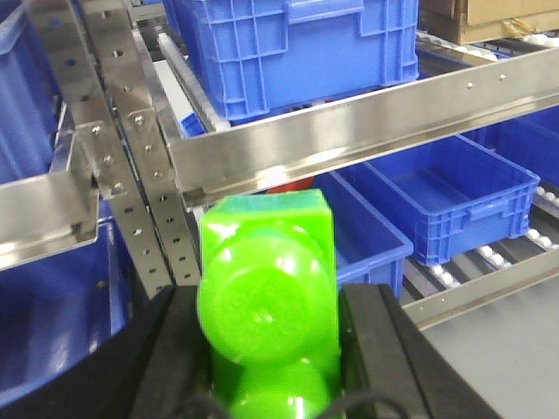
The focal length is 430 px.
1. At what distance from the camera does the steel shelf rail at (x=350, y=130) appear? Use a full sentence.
The depth of the steel shelf rail at (x=350, y=130) is 60.8 centimeters.
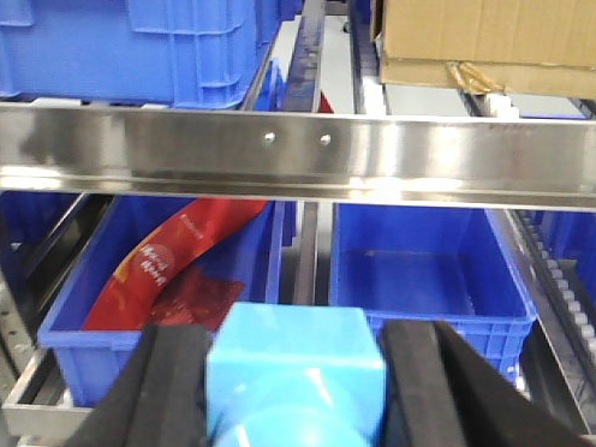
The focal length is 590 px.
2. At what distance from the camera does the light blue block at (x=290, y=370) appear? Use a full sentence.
The depth of the light blue block at (x=290, y=370) is 9.8 centimeters.
